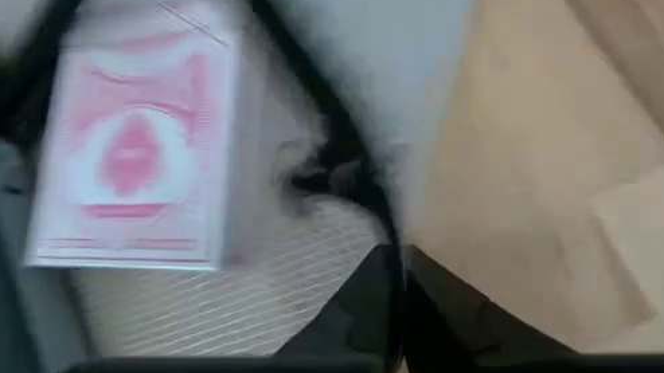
How far off is the pink card box seen at (x=133, y=149) from whoever took this picture?
A: 25.3 cm
B: 13.5 cm
Answer: B
Does point (x=398, y=270) appear closer to the camera than point (x=469, y=207) in this picture?
A: No
B: Yes
Answer: B
Distance of point (x=151, y=15) from the lens?
A: 14.5 cm
B: 8.7 cm
C: 24.4 cm
D: 5.2 cm
Answer: A
